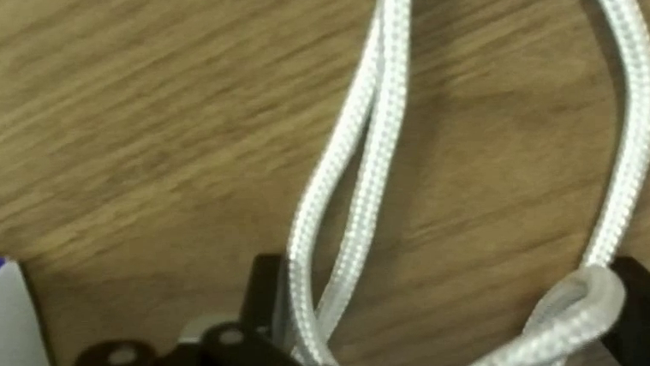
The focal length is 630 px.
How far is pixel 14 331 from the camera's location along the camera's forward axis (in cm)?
15.4

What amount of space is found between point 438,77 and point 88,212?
0.09m

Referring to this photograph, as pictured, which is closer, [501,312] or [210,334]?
[210,334]

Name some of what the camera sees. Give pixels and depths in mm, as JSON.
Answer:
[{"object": "brown wood counter", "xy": [116, 98], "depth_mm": 146}]

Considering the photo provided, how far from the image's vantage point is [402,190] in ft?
0.50

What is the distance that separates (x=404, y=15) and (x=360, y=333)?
0.278 feet

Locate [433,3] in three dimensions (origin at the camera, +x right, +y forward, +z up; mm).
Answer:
(23, 135, 38)

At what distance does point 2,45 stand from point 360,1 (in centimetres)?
8.1

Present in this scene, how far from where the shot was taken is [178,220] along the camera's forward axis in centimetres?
15.7

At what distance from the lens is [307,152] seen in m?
0.15

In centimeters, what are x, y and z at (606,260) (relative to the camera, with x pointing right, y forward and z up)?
(6.8, 15.1, -1.9)

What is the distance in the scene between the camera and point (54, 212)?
0.517ft

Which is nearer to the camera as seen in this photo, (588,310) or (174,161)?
(588,310)

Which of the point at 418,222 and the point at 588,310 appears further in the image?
the point at 418,222

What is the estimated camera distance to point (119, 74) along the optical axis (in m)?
0.14

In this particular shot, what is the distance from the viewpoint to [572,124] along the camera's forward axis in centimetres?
14.4

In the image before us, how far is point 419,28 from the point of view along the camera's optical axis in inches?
5.40

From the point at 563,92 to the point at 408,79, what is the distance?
0.121 ft
